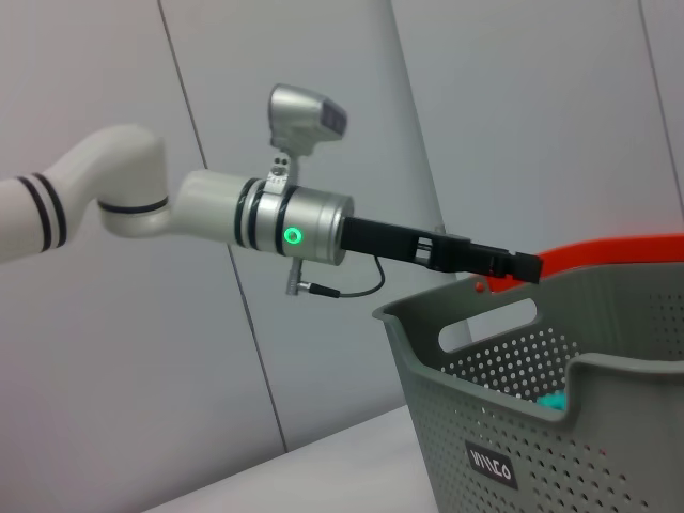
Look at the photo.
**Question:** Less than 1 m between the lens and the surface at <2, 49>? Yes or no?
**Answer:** yes

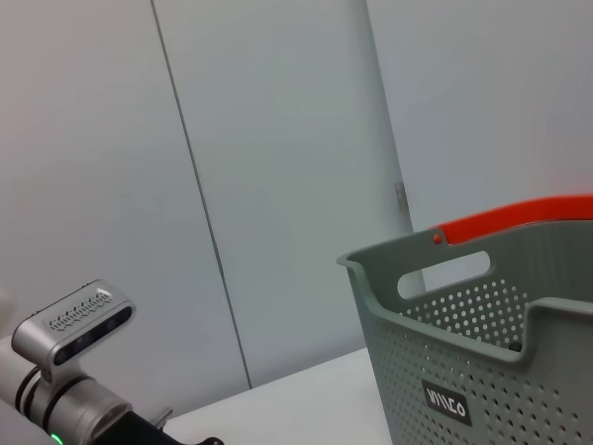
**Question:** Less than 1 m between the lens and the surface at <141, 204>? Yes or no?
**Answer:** yes

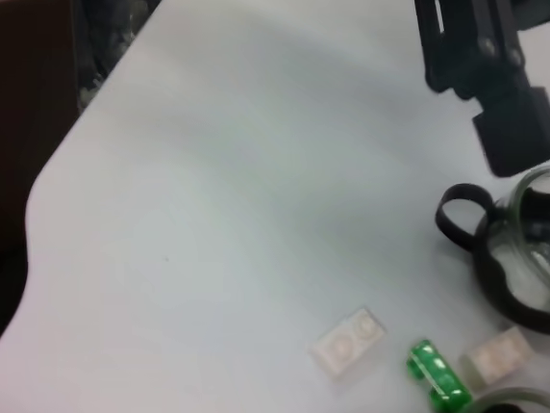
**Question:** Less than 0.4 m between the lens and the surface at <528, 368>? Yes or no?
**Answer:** yes

